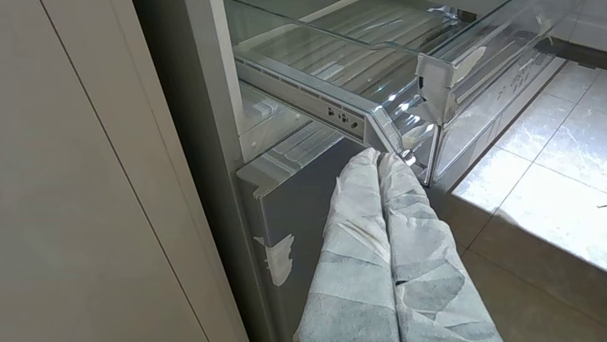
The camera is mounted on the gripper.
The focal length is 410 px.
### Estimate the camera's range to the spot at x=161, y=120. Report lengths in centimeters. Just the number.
43.9

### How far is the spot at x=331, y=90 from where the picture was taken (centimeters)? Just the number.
44.8

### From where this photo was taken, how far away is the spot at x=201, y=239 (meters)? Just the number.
0.569

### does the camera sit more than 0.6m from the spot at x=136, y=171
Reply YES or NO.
NO

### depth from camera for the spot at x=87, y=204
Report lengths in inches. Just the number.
16.5

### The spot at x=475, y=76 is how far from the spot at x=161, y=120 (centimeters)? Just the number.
31.2

